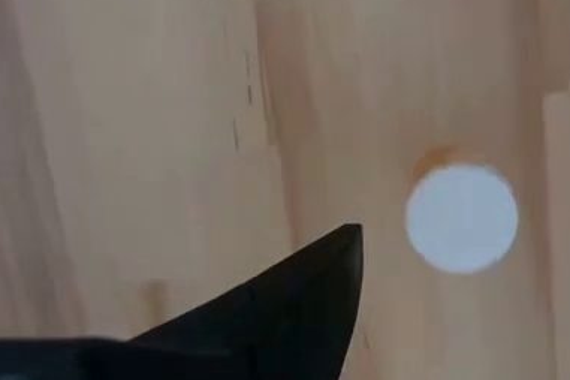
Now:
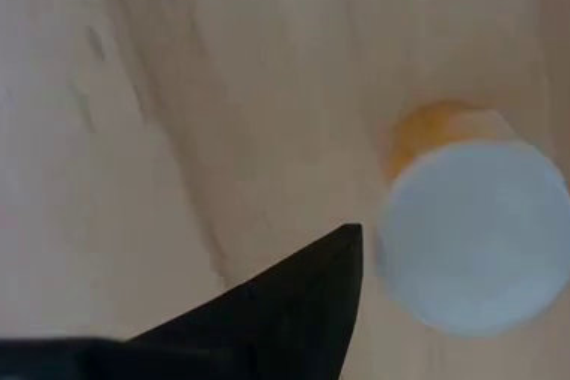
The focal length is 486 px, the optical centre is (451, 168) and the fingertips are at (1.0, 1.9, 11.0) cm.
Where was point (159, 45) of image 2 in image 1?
[285, 99]
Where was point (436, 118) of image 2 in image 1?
[441, 154]
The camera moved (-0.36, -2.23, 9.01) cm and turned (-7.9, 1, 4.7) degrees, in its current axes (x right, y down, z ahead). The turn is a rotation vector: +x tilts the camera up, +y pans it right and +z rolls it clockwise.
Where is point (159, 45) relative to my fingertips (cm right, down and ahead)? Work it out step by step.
Same point in image 1: (285, 99)
Lens distortion: small
With the camera's turn undone = (285, 99) rotated by (7.9, -1, -4.7) degrees = (263, 43)
Disparity in x = 263 − 159 = 104 px
Pixels from centre = 263 − 451 = -188 px
Depth = (focal length × move right − pixels from centre × move ahead) ÷ disparity = (486 × (-0.36) − (-188) × 9.01) ÷ 104 = (-174.96 − (-1693.88)) ÷ 104 = 1518.92 ÷ 104 = 14.6 cm
Right of the camera = (x − centre x) × depth ÷ focal length = (159 − 451) × 14.6 ÷ 486 = -8.8 cm
Down from the camera = (y − centre y) × depth ÷ focal length = (45 − 168) × 14.6 ÷ 486 = -3.7 cm
Offset = (right, down, depth) − fingertips = (-8.8, -3.7, 14.6) − (1.0, 1.9, 11.0) = (-9.8, -5.6, 3.6) cm
Between the fingers? no
